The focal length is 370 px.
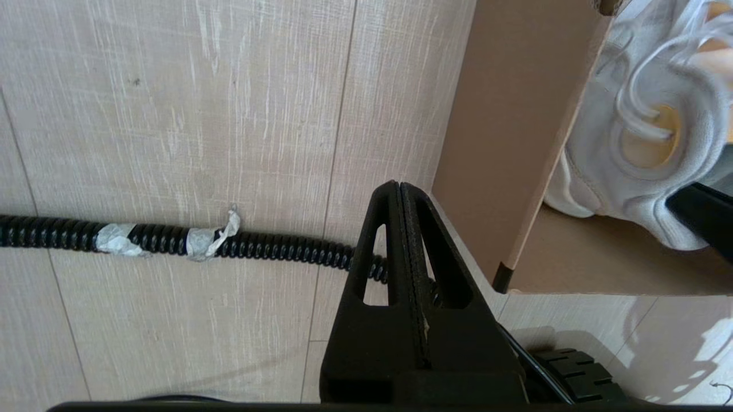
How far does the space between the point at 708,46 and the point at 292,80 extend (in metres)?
0.234

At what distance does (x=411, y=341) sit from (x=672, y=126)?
0.719ft

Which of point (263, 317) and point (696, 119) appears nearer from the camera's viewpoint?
point (696, 119)

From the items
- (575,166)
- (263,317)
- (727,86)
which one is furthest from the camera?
(263,317)

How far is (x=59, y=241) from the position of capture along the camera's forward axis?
25.2cm

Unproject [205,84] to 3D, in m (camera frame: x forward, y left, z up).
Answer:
(0.238, 0.103, 0.081)

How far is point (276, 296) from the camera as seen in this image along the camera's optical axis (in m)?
0.332

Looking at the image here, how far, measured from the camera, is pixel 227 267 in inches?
12.15

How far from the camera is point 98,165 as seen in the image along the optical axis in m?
0.250

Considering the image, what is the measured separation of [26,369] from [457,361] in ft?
1.360

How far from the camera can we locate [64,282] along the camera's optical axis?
0.947 ft

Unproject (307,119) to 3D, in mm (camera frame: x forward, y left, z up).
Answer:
(261, 41, 64)

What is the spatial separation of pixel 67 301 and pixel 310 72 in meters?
0.266

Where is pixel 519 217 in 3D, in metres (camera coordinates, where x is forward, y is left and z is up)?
(0.187, -0.077, -0.003)

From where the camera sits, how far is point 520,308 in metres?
0.401

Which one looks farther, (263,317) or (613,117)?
(263,317)

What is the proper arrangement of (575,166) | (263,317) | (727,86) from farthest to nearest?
(263,317)
(575,166)
(727,86)

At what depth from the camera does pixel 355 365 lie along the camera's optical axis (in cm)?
6.9

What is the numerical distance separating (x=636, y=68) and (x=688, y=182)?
2.77 inches

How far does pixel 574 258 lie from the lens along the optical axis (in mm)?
245

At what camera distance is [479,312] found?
0.264 ft

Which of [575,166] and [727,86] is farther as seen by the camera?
[575,166]

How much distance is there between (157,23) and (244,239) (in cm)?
15.0
